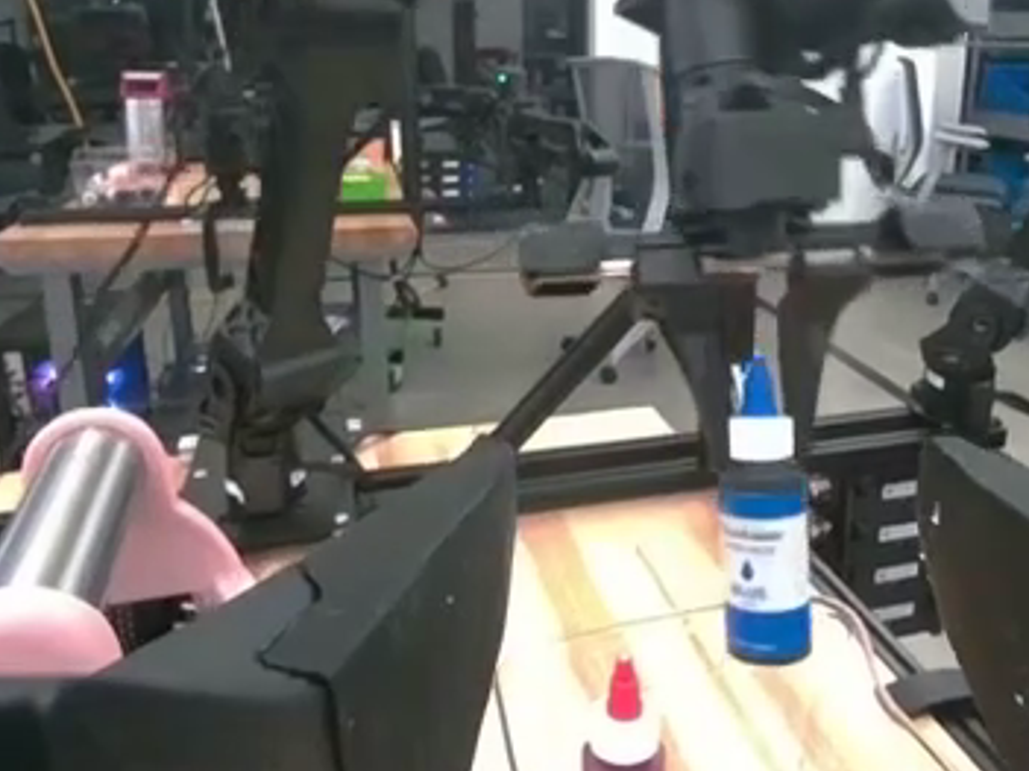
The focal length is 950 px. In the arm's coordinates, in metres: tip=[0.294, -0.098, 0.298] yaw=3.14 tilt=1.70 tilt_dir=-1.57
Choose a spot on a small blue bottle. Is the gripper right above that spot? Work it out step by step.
Small blue bottle: at (763, 482)
Going straight down, the gripper lands: below the picture
Error right in the picture ≈ 0.037 m
Error up in the picture ≈ 0.245 m
Picture right, in the arm's axes = (cos(yaw), sin(yaw)) = (cos(3.14), sin(3.14)) = (-1.000, 0.002)
Picture up, in the arm's axes = (-sin(yaw), cos(yaw)) = (-0.002, -1.000)
Move = error right × picture right + error up × picture up = 0.037 × (-1.000, 0.002) + 0.245 × (-0.002, -1.000) = (-0.037, -0.245) m
New position = tip + move = (0.294, -0.098) + (-0.037, -0.245) = (0.257, -0.343) m
Distance to move = √((-0.037)² + (-0.245)²) = 0.248 m
Lined up (within 0.02 m)? 0.248 ≥ 0.02, so no
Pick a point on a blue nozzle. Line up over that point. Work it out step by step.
Blue nozzle: at (757, 379)
Going straight down, the gripper lands: below the picture
Error right in the picture ≈ 0.035 m
Error up in the picture ≈ 0.259 m
Picture right, in the arm's axes = (cos(yaw), sin(yaw)) = (cos(3.14), sin(3.14)) = (-1.000, 0.002)
Picture up, in the arm's axes = (-sin(yaw), cos(yaw)) = (-0.002, -1.000)
Move = error right × picture right + error up × picture up = 0.035 × (-1.000, 0.002) + 0.259 × (-0.002, -1.000) = (-0.036, -0.259) m
New position = tip + move = (0.294, -0.098) + (-0.036, -0.259) = (0.258, -0.357) m
Distance to move = √((-0.036)² + (-0.259)²) = 0.261 m
Lined up before the move (within 0.02 m)? 0.261 ≥ 0.02, so no
